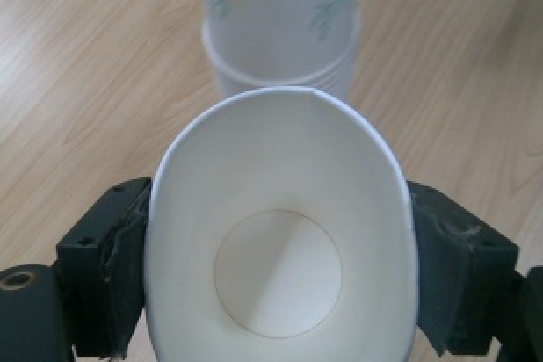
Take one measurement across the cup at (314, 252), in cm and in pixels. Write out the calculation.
True span ~ 6.5 cm
Endpoints: (144, 256), (414, 251)
Span in pixels = sqrt((414 - 144)**2 + (256 - 251)**2) = 270 px
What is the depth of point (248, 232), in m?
0.14
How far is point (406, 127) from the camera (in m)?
0.26
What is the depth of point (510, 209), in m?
0.23
